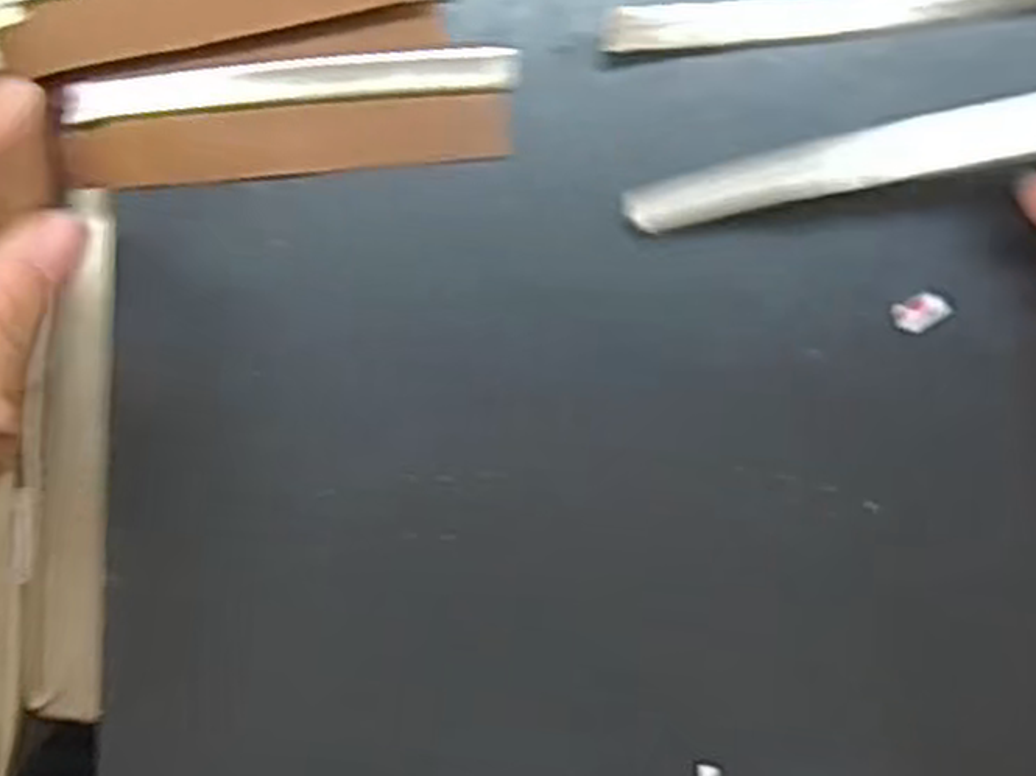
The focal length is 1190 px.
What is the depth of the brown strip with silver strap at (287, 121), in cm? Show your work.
Edge pixels: (55, 139), (510, 100)
Actual span ≈ 12.6 cm
Apparent span = sqrt((510 - 55)^2 + (139 - 100)^2) = 457 px
Depth = focal length * actual span / apparent span = 1190 * 12.6 / 457 = 32.8 cm
